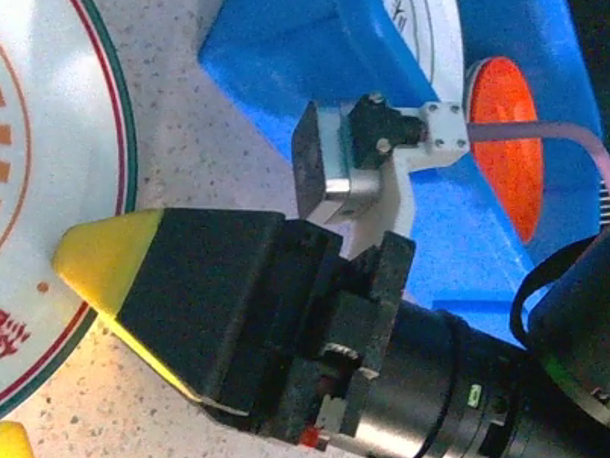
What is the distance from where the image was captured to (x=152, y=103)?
9.55 inches

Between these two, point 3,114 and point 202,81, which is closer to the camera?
point 3,114

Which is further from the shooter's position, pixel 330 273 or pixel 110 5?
pixel 110 5

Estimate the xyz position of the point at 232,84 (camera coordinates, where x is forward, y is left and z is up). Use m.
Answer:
(0.263, 0.032, 0.064)

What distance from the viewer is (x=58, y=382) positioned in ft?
0.662

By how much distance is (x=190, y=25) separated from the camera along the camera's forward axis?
263 mm

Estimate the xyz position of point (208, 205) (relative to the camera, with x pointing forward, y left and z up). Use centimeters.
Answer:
(26.5, 4.3, 1.0)

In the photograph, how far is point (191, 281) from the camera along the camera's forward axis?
0.546 feet

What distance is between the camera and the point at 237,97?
27.2 cm

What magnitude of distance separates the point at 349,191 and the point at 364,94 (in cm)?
4.8

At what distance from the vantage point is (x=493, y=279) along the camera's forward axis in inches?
13.51

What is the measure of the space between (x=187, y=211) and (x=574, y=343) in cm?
11.8

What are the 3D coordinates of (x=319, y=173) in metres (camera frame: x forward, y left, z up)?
(0.211, -0.005, 0.020)

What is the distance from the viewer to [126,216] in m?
0.179

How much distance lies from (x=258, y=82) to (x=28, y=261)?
0.119 metres

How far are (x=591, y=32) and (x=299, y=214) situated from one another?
1.612 ft

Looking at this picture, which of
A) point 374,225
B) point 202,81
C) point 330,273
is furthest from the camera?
point 202,81

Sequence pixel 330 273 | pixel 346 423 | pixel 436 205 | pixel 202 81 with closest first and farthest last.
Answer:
pixel 346 423 → pixel 330 273 → pixel 202 81 → pixel 436 205

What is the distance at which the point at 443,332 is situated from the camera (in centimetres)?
18.7

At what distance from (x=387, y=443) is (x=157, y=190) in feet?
0.439

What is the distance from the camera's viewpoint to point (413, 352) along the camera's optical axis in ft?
0.581

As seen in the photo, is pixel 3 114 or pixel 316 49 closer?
pixel 3 114

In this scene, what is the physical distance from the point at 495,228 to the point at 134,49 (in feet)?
0.593
